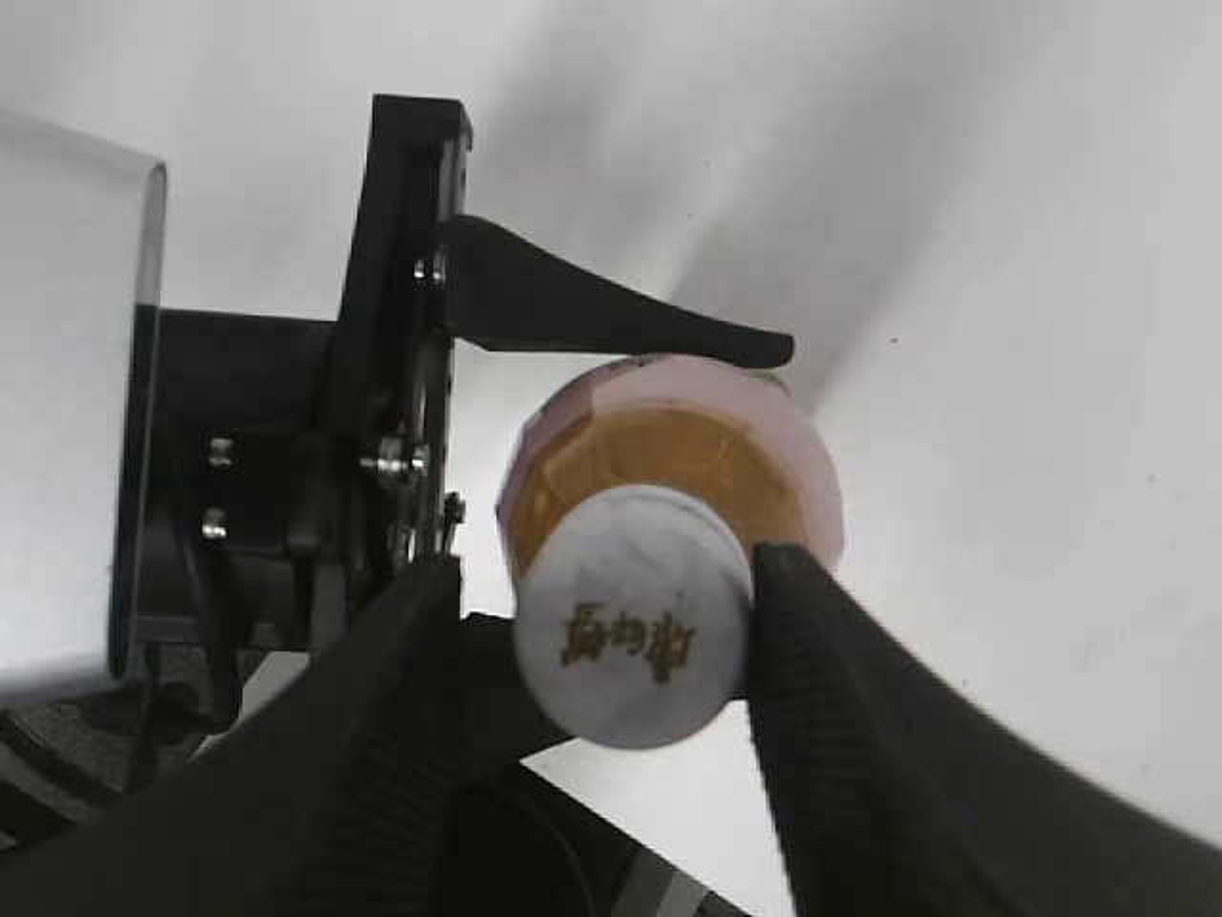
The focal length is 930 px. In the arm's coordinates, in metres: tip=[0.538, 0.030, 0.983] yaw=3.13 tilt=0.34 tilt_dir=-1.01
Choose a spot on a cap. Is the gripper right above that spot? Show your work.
Cap: pixel (632, 644)
Spot straight below the gripper: (606, 620)
Error right in the picture ≈ 0.005 m
Error up in the picture ≈ 0.001 m
Picture right, in the arm's axes = (cos(yaw), sin(yaw)) = (cos(3.13), sin(3.13)) = (-1.000, 0.012)
Picture up, in the arm's axes = (-sin(yaw), cos(yaw)) = (-0.012, -1.000)
Move = error right · picture right + error up · picture up = 0.005 · (-1.000, 0.012) + 0.001 · (-0.012, -1.000) = (-0.005, -0.001) m
Target = tip + move = (0.538, 0.030) + (-0.005, -0.001) = (0.533, 0.029) m
Length of the move = √((-0.005)² + (-0.001)²) = 0.005 m
Lined up (within 0.02 m)? 0.005 < 0.02, so yes
